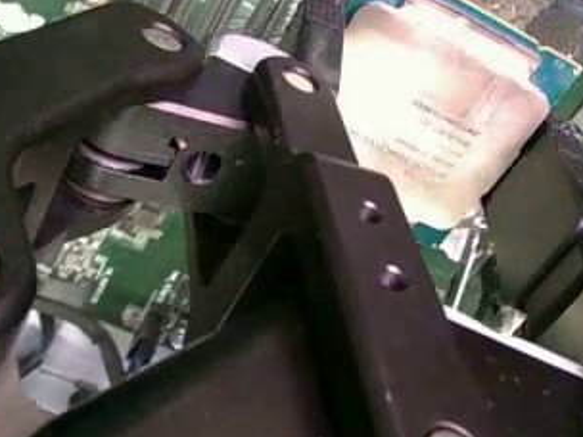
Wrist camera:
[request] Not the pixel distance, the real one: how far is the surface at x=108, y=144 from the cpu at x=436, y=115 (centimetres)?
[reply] About 6.6 cm.
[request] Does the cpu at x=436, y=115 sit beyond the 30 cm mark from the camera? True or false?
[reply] False.
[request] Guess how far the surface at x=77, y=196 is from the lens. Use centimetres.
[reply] About 10.3 cm.
